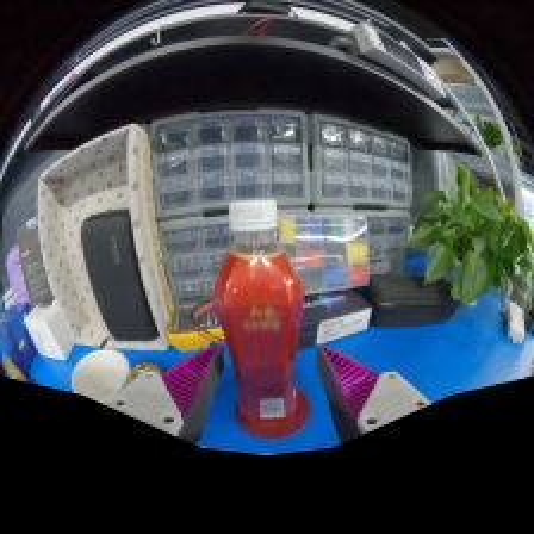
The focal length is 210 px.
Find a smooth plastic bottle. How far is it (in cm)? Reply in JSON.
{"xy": [258, 296], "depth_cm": 11.6}
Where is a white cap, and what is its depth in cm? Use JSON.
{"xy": [246, 215], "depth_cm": 11.5}
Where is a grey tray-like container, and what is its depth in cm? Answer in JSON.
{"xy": [358, 165], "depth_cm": 35.3}
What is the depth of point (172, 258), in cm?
34.7
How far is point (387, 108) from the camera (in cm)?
32.8
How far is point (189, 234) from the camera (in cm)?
34.1
